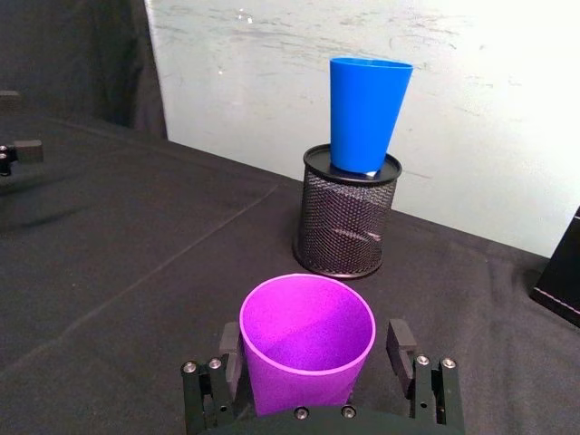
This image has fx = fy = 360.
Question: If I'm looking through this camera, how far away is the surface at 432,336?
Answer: 269 millimeters

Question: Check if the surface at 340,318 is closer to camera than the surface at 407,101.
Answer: Yes

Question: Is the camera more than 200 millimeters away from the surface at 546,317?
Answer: Yes

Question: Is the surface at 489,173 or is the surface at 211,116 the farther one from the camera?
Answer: The surface at 211,116

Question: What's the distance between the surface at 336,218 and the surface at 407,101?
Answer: 437 millimeters

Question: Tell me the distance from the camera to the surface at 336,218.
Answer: 293 millimeters

